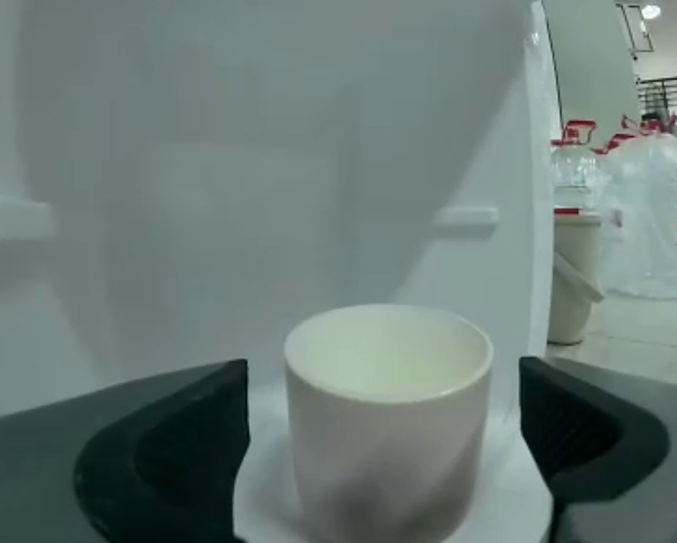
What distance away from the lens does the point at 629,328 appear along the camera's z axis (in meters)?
0.390

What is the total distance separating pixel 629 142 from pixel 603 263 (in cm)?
38.7

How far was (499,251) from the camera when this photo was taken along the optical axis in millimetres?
162

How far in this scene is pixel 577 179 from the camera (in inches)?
24.81

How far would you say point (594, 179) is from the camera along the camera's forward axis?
595 millimetres

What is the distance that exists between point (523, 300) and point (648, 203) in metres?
0.786

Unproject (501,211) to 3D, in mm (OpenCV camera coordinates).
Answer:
(102, -36, 155)

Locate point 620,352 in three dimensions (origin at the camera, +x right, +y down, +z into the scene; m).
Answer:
(0.453, 0.160, 0.328)

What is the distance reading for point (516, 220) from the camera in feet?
0.492

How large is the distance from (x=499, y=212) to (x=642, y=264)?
2.589 ft

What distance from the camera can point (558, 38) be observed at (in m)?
0.921

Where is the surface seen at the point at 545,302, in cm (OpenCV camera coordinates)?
(13.6, 2.6, 15.8)

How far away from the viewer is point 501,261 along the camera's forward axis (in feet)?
0.532

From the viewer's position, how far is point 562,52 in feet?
3.070

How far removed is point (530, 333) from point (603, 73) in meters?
1.704

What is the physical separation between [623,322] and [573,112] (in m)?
1.272

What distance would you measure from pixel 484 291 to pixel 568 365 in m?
0.095

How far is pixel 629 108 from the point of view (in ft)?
2.493
